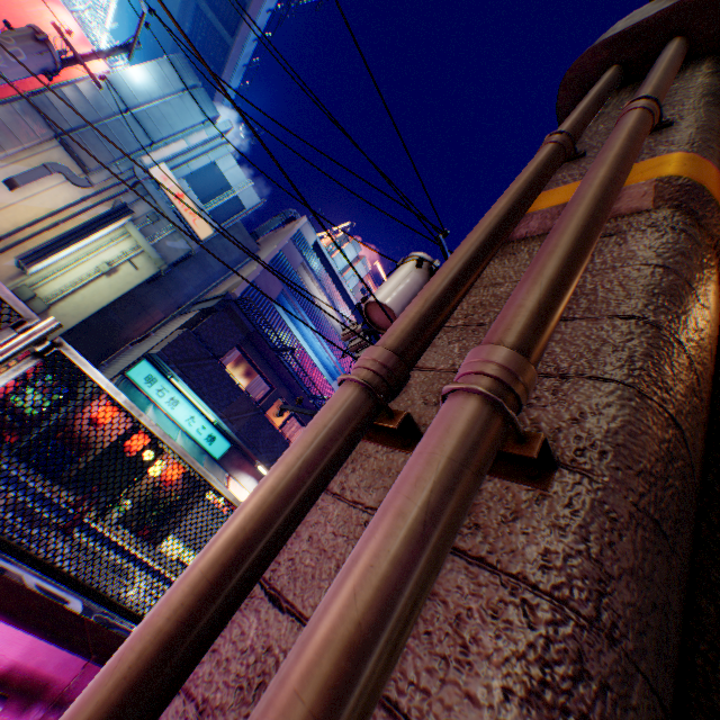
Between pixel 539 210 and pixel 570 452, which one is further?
pixel 539 210

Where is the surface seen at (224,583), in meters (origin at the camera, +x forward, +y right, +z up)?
(1.06, -0.40, -0.66)

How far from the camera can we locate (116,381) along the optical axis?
35.4 feet

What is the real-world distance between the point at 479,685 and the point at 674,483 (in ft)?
3.09

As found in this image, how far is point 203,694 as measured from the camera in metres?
1.16

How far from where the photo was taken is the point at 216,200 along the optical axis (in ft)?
49.3

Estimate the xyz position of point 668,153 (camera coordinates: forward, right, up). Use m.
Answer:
(2.23, 1.91, 1.28)

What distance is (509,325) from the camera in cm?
125

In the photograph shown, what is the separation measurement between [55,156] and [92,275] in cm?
376

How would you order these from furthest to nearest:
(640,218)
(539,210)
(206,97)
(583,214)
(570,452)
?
(206,97), (539,210), (640,218), (583,214), (570,452)

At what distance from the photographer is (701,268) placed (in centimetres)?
183

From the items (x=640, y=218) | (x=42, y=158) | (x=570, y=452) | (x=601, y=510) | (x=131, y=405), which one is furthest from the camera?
(x=42, y=158)

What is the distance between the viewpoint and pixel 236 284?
44.8ft

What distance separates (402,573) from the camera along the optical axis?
798mm

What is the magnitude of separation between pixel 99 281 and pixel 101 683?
14546mm

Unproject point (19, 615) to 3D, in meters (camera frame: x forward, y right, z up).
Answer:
(2.12, -2.00, -1.51)

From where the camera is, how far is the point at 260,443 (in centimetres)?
1334

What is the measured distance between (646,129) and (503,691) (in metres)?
3.06

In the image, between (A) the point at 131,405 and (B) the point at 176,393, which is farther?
(B) the point at 176,393

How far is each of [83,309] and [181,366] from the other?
4.11 metres

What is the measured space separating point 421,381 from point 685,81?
3782 millimetres

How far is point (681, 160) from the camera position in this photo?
6.98 ft

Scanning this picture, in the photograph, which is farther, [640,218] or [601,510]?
[640,218]
